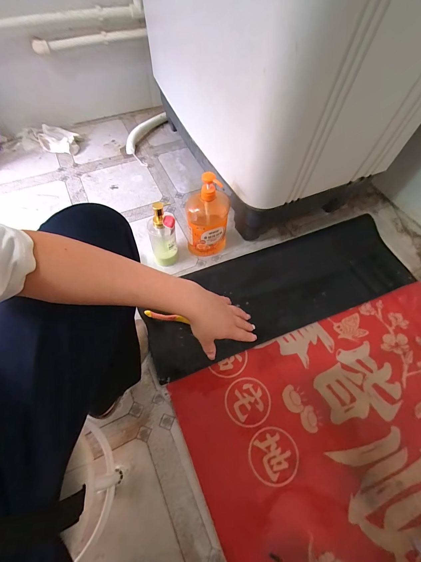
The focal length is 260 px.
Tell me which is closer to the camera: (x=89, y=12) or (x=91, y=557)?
(x=91, y=557)

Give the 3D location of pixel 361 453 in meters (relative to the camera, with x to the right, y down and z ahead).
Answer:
(0.336, 0.384, 0.585)

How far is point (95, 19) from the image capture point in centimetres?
87.8

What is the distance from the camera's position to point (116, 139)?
108.2 centimetres

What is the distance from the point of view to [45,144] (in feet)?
3.405

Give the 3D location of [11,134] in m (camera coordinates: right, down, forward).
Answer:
(-0.796, -0.584, 1.054)

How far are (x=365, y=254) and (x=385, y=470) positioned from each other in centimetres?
59.1

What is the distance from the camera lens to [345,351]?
2.271 feet

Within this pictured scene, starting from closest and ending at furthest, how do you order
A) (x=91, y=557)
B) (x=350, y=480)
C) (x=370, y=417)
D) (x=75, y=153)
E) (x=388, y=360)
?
(x=91, y=557) → (x=350, y=480) → (x=370, y=417) → (x=388, y=360) → (x=75, y=153)

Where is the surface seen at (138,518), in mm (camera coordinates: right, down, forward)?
(-141, 464, 514)

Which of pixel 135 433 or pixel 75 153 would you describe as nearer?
pixel 135 433

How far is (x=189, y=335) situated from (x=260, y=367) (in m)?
0.203

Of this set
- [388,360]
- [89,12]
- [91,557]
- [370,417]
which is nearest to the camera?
[91,557]

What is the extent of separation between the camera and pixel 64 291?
0.295m

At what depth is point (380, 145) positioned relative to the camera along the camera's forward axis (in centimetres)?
65.7

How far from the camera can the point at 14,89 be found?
0.985 metres

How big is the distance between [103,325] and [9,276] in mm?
246

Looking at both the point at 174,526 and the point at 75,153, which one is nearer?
the point at 174,526

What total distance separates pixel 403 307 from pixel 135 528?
0.864 metres

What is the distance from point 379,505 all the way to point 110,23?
5.186 feet

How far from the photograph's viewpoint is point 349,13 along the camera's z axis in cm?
36.9

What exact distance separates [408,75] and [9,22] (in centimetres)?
116.2

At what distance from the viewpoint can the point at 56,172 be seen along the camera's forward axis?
98.4 cm
